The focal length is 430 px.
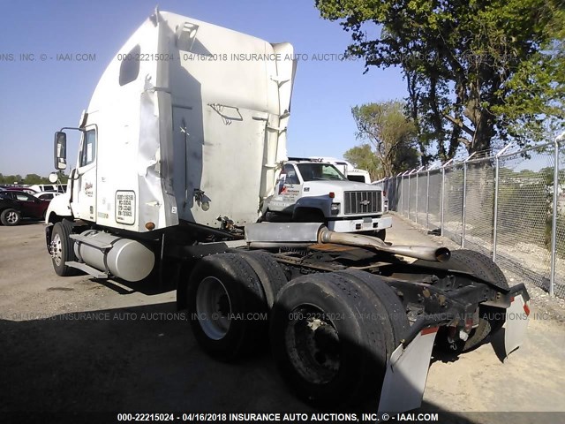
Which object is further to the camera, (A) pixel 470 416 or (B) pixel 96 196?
(B) pixel 96 196

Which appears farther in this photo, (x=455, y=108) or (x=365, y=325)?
(x=455, y=108)

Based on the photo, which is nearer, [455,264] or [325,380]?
[325,380]

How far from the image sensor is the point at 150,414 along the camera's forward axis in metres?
3.46

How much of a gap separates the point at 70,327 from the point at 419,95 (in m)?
28.1

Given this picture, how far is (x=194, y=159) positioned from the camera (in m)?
6.16

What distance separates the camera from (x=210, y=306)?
4820 mm

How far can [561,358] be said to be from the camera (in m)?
4.51

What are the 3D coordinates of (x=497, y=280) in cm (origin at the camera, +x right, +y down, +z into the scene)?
(222, 71, 448)

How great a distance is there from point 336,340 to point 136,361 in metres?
2.22

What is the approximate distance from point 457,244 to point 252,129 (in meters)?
7.35

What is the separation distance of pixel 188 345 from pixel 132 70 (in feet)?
12.4

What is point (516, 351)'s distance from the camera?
4.68 meters

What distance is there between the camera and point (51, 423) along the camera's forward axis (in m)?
3.31

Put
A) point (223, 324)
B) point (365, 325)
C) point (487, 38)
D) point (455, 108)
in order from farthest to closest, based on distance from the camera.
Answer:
point (455, 108) → point (487, 38) → point (223, 324) → point (365, 325)

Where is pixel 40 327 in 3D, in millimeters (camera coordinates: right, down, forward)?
(-3041, 1445, 5449)

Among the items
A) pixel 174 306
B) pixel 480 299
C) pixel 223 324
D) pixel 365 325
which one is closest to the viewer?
pixel 365 325

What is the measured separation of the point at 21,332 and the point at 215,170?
321 centimetres

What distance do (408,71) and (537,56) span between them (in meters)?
8.93

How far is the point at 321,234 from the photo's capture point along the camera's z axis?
4.96 metres

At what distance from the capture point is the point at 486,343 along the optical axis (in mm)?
4836

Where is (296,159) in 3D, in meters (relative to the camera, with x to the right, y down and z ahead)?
(0.42, -1.63, 13.48)

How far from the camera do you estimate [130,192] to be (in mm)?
5957
